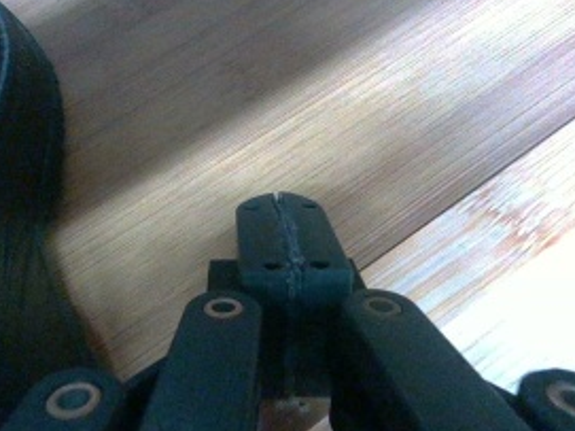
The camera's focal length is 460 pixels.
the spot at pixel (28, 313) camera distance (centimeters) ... 8.8
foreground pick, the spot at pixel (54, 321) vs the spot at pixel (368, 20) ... spot at pixel (54, 321)
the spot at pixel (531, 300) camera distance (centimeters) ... 11.1
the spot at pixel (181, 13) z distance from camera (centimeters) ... 16.6
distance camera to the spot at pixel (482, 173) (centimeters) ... 12.4
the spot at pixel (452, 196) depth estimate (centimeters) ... 12.1
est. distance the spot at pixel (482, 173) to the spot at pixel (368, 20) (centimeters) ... 6.6
